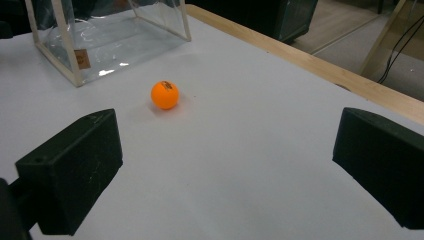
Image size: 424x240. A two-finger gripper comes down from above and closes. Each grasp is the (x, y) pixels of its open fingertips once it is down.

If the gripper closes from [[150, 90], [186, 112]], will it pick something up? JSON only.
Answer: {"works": true}

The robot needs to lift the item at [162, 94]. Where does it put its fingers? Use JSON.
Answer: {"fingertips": [[169, 119], [180, 88]]}

